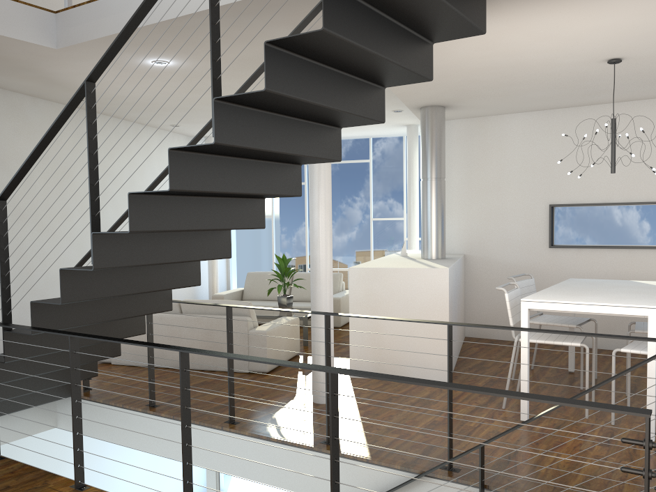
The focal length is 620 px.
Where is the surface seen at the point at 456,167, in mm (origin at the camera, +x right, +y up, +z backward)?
(1296, 792, -6263)

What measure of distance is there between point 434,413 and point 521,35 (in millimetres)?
2259

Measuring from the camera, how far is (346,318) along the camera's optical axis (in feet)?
23.2

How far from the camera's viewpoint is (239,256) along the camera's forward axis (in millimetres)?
9766

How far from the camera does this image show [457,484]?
283 centimetres

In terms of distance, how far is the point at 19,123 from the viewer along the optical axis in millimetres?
5664

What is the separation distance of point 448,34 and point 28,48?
3029 mm

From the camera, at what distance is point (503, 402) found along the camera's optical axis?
3871 millimetres

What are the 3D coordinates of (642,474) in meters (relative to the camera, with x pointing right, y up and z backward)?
(0.79, -0.58, -1.55)

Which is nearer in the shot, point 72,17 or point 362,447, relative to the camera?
point 362,447

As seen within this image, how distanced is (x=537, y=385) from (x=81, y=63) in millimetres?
4103

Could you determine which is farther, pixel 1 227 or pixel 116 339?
pixel 1 227

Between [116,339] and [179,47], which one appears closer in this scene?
[116,339]

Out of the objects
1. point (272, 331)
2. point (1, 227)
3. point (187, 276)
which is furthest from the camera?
point (272, 331)

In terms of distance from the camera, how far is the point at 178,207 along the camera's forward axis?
283cm

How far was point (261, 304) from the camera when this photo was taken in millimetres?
7235

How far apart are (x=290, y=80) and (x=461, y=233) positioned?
14.0 feet

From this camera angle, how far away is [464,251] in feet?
20.5

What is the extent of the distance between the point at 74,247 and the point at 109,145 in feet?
4.19

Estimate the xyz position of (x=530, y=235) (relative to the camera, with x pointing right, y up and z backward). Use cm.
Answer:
(193, 10, -590)

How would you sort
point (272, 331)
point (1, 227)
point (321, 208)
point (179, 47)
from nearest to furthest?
1. point (1, 227)
2. point (321, 208)
3. point (179, 47)
4. point (272, 331)

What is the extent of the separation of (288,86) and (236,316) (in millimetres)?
2914

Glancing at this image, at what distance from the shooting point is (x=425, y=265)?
4.81 m
